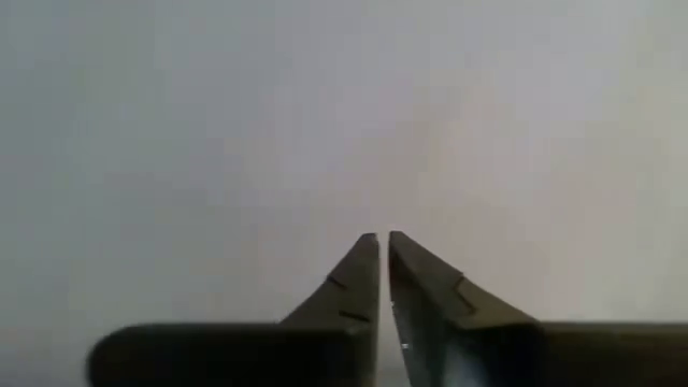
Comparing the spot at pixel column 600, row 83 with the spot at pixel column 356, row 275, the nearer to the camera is the spot at pixel column 356, row 275.
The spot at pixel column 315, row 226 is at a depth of 229 millimetres.
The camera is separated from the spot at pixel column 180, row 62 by 211 millimetres.
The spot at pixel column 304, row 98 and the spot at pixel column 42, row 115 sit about 149 millimetres from each other.
